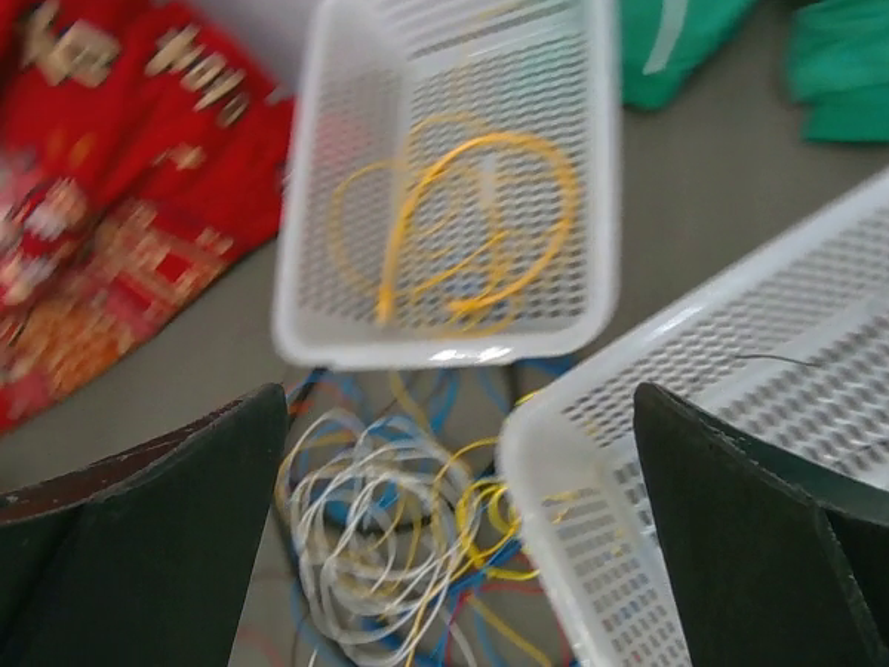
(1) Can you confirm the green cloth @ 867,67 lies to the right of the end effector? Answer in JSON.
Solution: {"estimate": true}
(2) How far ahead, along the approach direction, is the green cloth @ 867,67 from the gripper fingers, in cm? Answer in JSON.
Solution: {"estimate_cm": 30.1}
